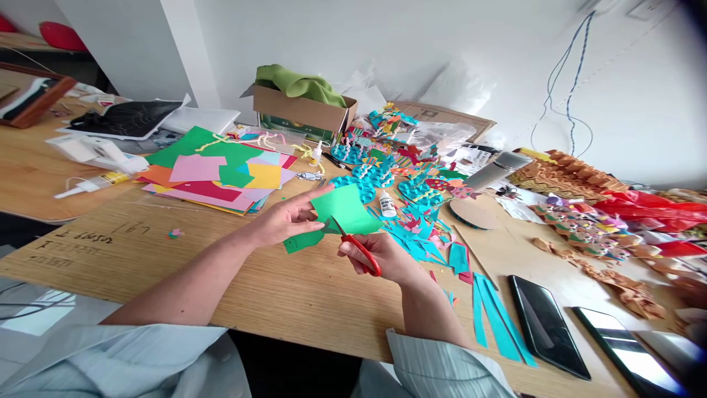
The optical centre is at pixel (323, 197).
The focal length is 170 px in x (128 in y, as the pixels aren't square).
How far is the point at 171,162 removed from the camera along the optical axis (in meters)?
0.43

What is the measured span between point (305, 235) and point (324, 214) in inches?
2.05

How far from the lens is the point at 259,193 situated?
0.40m

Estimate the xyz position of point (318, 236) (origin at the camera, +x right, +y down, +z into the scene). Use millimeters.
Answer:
(-7, 78, 263)

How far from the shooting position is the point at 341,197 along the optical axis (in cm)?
30.5

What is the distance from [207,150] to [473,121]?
1037mm

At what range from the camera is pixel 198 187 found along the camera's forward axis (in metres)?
0.38

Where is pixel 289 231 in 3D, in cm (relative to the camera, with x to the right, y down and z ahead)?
(-4.4, 5.7, 22.5)

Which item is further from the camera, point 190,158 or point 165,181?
point 190,158

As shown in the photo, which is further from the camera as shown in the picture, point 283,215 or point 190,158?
point 190,158

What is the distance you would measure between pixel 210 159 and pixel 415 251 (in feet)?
1.90

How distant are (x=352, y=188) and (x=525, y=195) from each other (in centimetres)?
87.5

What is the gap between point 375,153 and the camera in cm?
50.7

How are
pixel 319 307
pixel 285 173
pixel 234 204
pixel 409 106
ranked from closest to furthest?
1. pixel 319 307
2. pixel 234 204
3. pixel 285 173
4. pixel 409 106

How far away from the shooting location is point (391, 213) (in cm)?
43.1

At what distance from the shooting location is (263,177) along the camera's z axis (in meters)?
0.45

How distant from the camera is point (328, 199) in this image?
28.0cm

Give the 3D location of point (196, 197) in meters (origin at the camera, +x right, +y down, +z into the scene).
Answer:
(-0.262, -0.002, 0.359)

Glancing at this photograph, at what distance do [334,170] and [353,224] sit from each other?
319 mm

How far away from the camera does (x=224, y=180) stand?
0.41m

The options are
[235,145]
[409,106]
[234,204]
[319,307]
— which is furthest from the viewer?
[409,106]

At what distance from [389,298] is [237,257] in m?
0.26

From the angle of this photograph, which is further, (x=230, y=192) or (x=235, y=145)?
(x=235, y=145)
